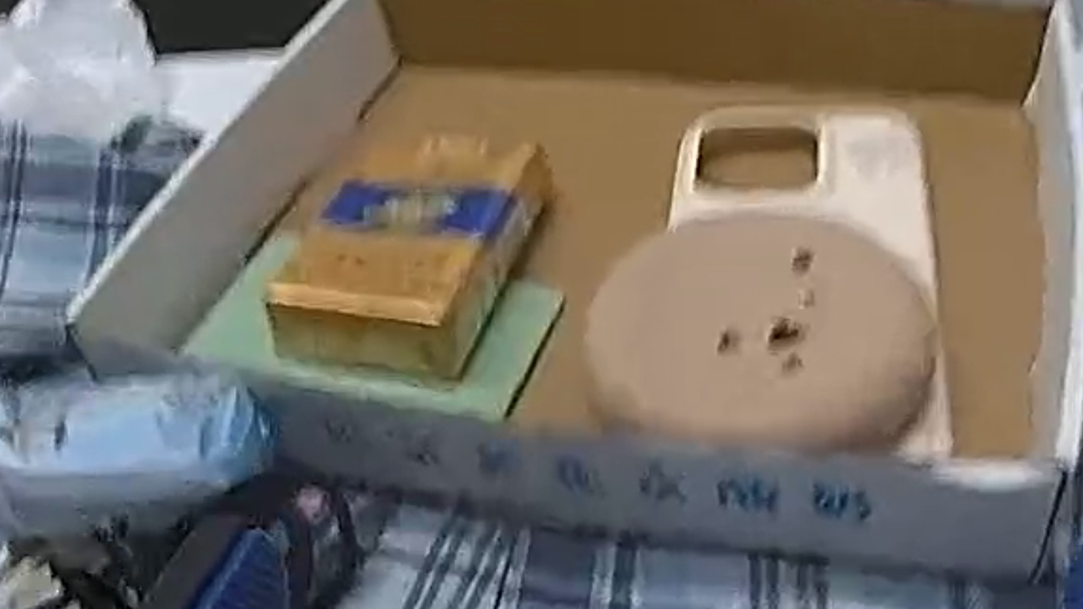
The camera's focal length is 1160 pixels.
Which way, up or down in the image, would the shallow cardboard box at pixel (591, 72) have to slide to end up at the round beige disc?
Down
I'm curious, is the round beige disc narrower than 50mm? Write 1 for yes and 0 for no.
0
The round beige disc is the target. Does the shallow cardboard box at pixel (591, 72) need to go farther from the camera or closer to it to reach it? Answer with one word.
Closer
